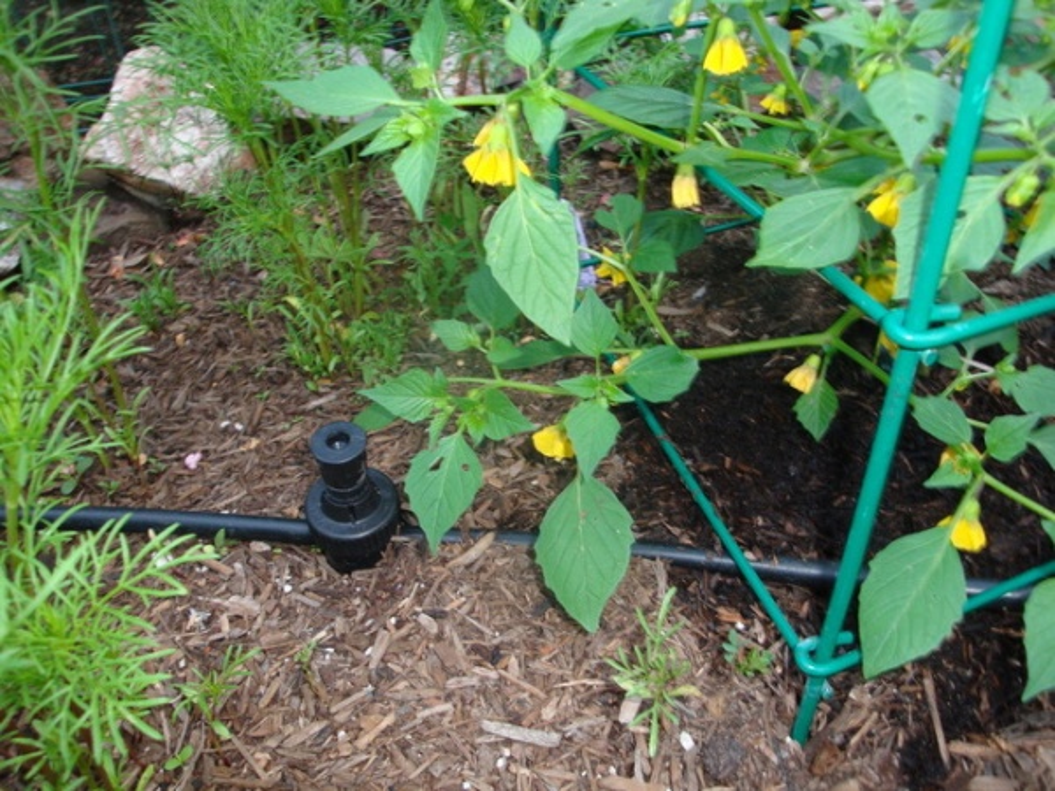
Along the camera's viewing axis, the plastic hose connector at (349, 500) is 0.724 m out.
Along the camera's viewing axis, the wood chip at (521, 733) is 0.699 m out.
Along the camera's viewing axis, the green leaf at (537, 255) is 0.580 m out.
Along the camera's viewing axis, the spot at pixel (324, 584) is 0.758 m out.
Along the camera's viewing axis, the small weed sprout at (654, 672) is 0.708 m out.
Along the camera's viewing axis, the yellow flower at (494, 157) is 0.579 m out.
